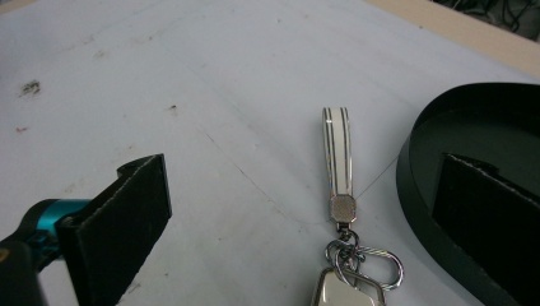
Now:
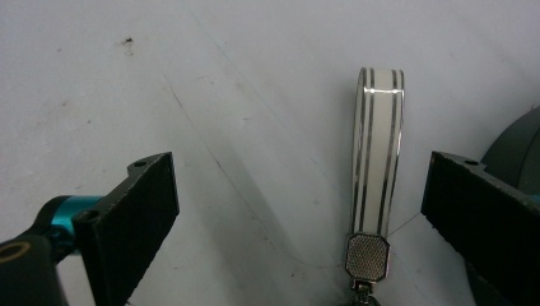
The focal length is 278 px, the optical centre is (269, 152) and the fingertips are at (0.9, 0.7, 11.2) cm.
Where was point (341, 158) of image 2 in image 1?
[319, 160]
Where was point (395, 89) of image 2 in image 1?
[343, 118]
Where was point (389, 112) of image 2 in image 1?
[342, 130]
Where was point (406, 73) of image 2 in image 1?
[348, 109]
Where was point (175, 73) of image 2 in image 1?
[207, 123]
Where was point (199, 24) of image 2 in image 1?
[220, 95]
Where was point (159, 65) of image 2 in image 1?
[196, 119]
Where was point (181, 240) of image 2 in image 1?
[221, 220]
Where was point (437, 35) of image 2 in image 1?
[363, 91]
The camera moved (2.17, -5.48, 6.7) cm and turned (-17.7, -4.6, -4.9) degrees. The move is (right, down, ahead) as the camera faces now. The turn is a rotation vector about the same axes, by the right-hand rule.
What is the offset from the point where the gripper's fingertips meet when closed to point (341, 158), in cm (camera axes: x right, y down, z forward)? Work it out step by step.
In image 1: (319, 160)
Lens distortion: small
Without the rotation = (319, 160) rotated by (17.7, 4.6, 4.9) degrees = (348, 77)
Disparity in y = 77 - 158 = -81 px
Pixels from centre = 77 - 152 = -75 px
Depth = (focal length * move down - pixels from centre * move ahead) / disparity = (278 * (-5.48) - (-75) * 6.7) / (-81) = (-1523.44 - (-502.5)) / (-81) = -1020.94 / (-81) = 12.6 cm
Right of the camera = (x - centre x) * depth / focal length = (341 - 269) * 12.6 / 278 = 3.3 cm
Down from the camera = (y - centre y) * depth / focal length = (158 - 152) * 12.6 / 278 = 0.3 cm
Offset = (right, down, depth) - fingertips = (3.3, 0.3, 12.6) - (0.9, 0.7, 11.2) = (2.4, -0.4, 1.4) cm
Between the fingers? maybe
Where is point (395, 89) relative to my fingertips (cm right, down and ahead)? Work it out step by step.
In image 1: (343, 118)
Lens distortion: small
Without the rotation = (343, 118) rotated by (17.7, 4.6, 4.9) degrees = (382, 31)
Disparity in y = 31 - 89 = -58 px
Pixels from centre = 31 - 152 = -121 px
Depth = (focal length * move down - pixels from centre * move ahead) / disparity = (278 * (-5.48) - (-121) * 6.7) / (-58) = (-1523.44 - (-810.7)) / (-58) = -712.74 / (-58) = 12.3 cm
Right of the camera = (x - centre x) * depth / focal length = (395 - 269) * 12.3 / 278 = 5.6 cm
Down from the camera = (y - centre y) * depth / focal length = (89 - 152) * 12.3 / 278 = -2.8 cm
Offset = (right, down, depth) - fingertips = (5.6, -2.8, 12.3) - (0.9, 0.7, 11.2) = (4.7, -3.5, 1.1) cm
Between the fingers? no
